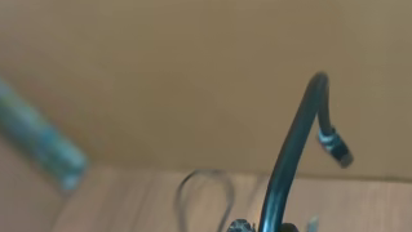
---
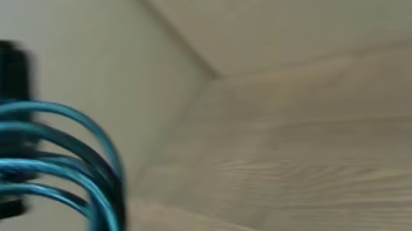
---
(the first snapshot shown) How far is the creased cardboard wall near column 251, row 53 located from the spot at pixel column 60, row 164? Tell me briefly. Just about 20.6 in.
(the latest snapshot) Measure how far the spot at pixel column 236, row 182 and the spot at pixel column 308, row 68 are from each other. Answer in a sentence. They're about 10.7 in apart.
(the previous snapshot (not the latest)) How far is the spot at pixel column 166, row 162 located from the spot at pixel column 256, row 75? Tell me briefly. Looks like 13.7 in.
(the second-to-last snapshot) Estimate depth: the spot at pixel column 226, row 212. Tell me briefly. 28.4 in, roughly.
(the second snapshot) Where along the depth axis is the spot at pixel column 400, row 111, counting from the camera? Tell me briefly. Maybe 23.6 in.
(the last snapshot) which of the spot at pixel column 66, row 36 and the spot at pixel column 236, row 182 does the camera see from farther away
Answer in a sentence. The farther one is the spot at pixel column 66, row 36.
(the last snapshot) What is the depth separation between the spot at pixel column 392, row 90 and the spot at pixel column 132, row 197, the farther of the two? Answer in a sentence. The spot at pixel column 132, row 197 sits 16.1 in further back.
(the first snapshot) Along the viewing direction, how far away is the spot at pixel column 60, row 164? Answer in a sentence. It's 34.0 in away.
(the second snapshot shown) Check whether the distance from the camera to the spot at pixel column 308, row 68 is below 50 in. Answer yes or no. Yes
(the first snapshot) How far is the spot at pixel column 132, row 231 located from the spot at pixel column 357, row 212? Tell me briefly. Approximately 15.4 in.
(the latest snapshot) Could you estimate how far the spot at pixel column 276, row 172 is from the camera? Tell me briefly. Approximately 28.1 in.
